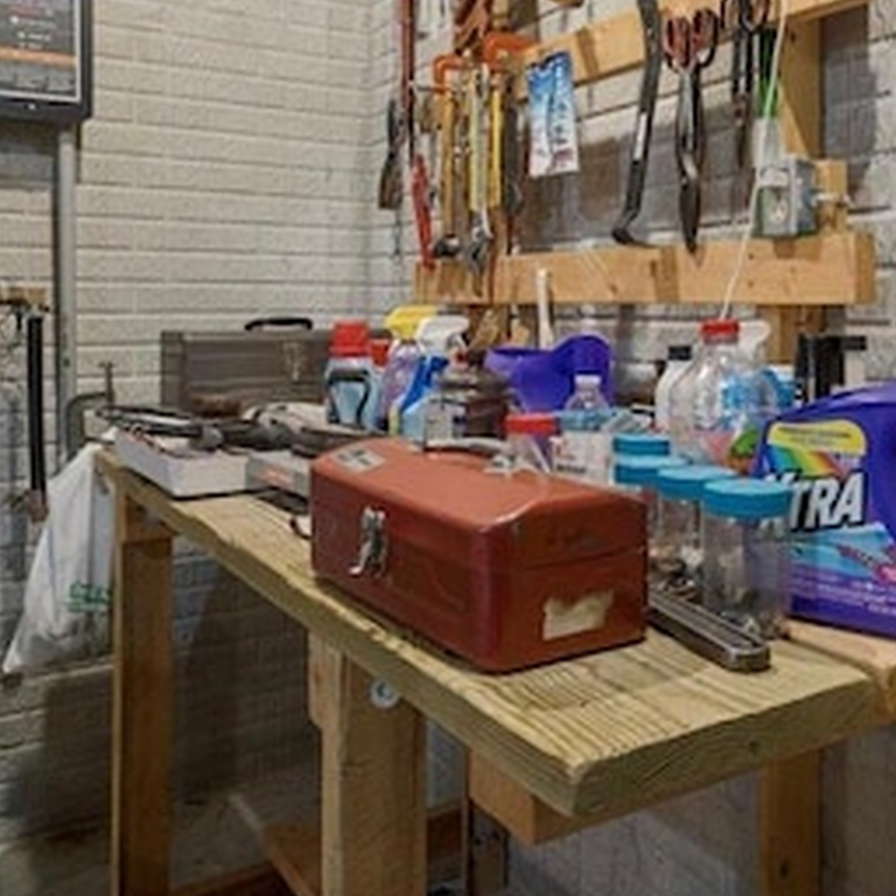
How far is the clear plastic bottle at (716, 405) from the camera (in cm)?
110.1
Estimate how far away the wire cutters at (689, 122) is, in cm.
146.0
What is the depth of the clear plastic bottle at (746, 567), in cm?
87.4
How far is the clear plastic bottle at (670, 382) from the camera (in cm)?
116.8
